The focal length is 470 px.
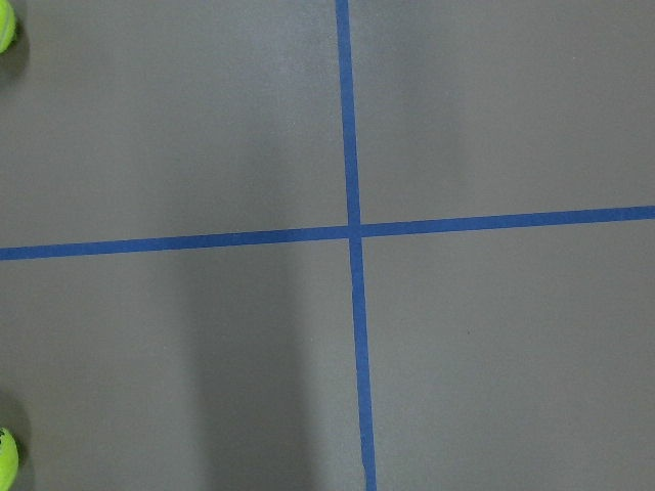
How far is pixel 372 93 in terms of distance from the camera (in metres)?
0.37

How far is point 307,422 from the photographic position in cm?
37.3

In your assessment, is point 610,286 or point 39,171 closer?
point 610,286

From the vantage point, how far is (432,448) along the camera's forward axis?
1.206 feet

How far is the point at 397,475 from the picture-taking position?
369mm

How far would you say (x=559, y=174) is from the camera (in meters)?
0.36

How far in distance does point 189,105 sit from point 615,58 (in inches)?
13.22

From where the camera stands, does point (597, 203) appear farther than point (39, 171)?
No

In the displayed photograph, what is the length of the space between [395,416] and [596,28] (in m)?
0.34

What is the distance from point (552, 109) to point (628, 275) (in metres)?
0.14

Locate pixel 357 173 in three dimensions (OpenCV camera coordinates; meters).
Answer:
(0.024, -0.056, 0.373)

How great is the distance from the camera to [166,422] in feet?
1.24

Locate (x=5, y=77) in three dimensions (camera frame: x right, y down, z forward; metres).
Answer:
(-0.266, -0.138, 0.388)

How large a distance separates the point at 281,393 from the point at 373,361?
7.7 centimetres

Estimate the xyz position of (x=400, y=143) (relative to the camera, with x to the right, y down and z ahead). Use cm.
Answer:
(5.7, -7.9, 37.1)

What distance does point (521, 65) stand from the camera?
367mm

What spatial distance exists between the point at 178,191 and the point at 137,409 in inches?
7.04

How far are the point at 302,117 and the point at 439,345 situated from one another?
0.688 feet

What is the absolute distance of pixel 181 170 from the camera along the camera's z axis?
38.0 centimetres

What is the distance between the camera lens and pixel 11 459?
356 millimetres
